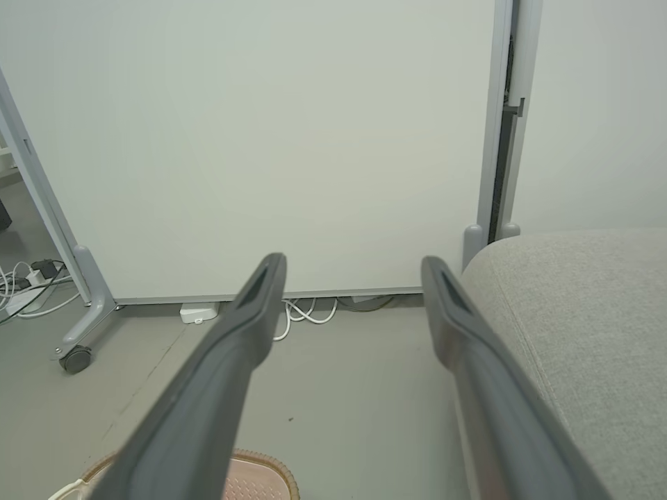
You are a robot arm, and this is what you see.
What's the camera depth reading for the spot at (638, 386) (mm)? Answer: It's roughly 224 millimetres from the lens.
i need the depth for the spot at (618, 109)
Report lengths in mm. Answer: It's roughly 580 millimetres from the lens.
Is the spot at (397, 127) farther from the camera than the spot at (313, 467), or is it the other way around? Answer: The spot at (397, 127) is farther.
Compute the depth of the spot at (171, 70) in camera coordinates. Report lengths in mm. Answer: Its depth is about 646 millimetres.
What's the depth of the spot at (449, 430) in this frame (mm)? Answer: 579 millimetres or so.
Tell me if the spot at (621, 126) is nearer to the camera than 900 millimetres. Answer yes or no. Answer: Yes
